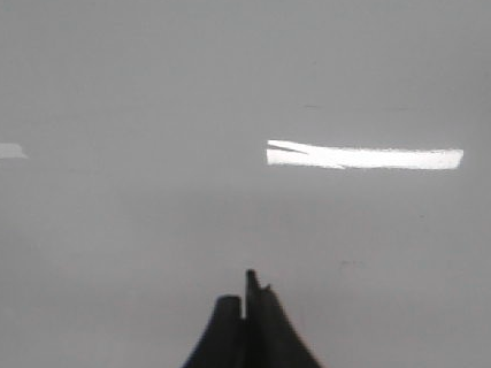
offset to the whiteboard near (106,35), gripper frame (cm; use signs: + is right and up and forward):
(-9, +3, +29)
